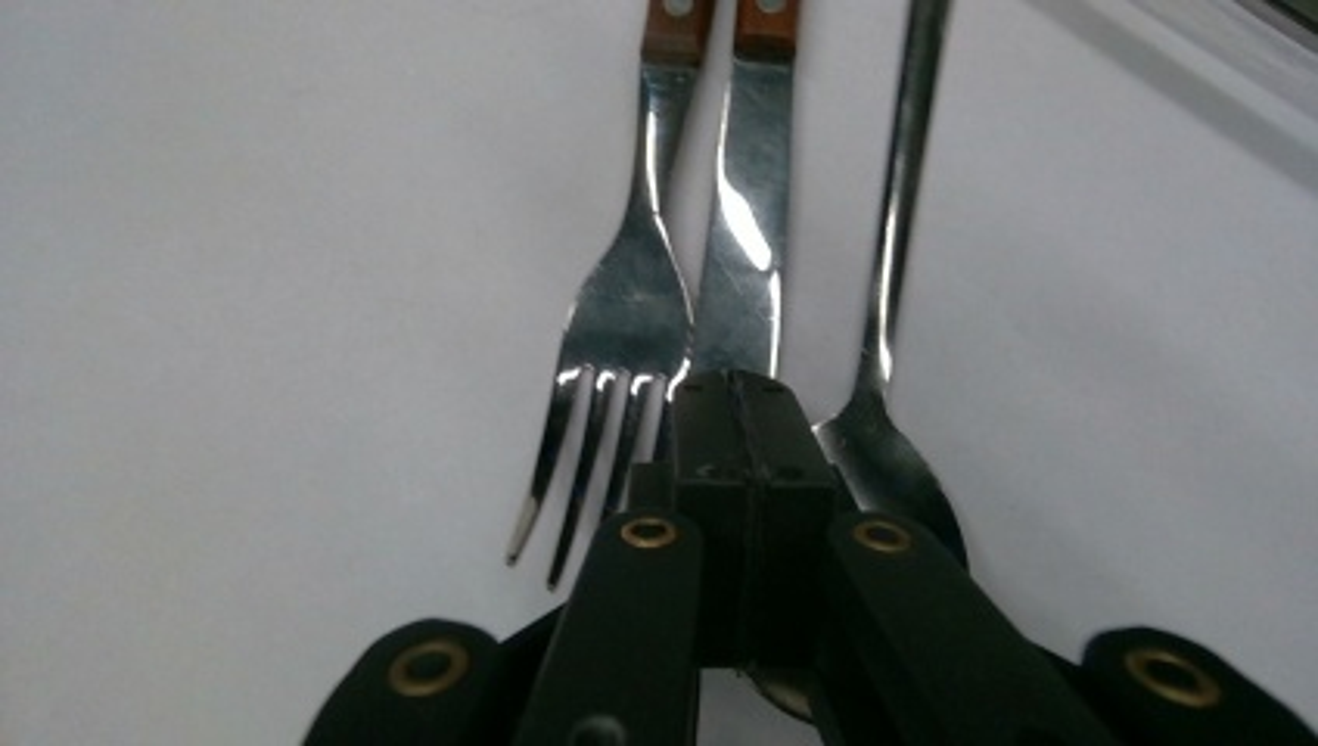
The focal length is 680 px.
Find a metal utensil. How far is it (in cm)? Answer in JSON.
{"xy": [738, 303], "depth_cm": 12.2}
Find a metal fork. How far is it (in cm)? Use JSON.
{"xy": [629, 318], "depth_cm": 12.2}
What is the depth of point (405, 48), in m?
0.15
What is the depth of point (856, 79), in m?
0.14
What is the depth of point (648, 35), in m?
0.14
